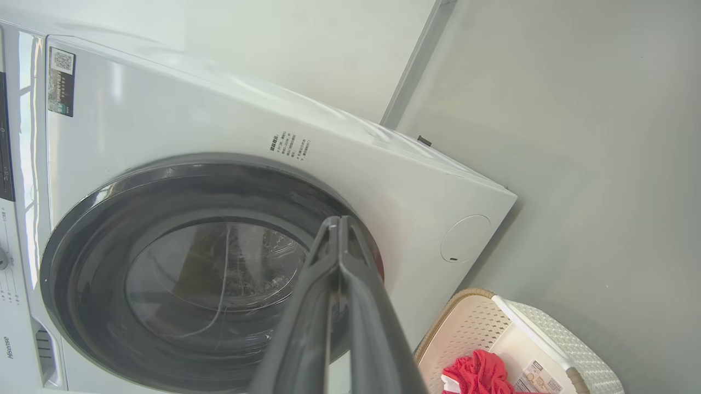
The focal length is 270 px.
the spot at pixel x=645, y=266 camera range = 0.341 m
the spot at pixel x=582, y=279 depth value = 0.405 m
viewer distance to the basket at x=476, y=328 = 0.480 m
